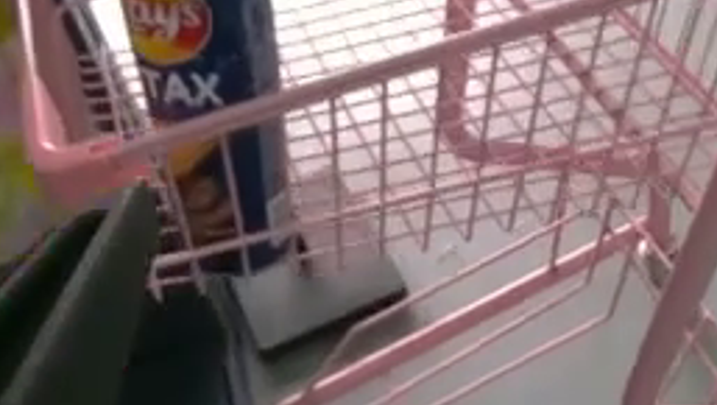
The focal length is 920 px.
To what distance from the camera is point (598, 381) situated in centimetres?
111.0

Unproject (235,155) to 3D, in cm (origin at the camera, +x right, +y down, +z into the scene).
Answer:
(-5.9, -2.2, 45.1)

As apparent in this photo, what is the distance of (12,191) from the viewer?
27.01 inches

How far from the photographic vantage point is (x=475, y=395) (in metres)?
1.12

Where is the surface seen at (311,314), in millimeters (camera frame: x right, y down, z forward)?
(-64, 154, 1258)

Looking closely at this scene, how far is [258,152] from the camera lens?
457 mm

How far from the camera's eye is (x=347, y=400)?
1140 millimetres

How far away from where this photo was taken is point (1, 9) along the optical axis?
0.72 metres

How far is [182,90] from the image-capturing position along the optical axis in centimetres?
43.3

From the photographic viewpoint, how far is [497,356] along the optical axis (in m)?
1.16

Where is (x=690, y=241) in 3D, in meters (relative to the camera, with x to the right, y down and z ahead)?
(0.199, 0.024, 0.536)

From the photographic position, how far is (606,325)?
3.804ft
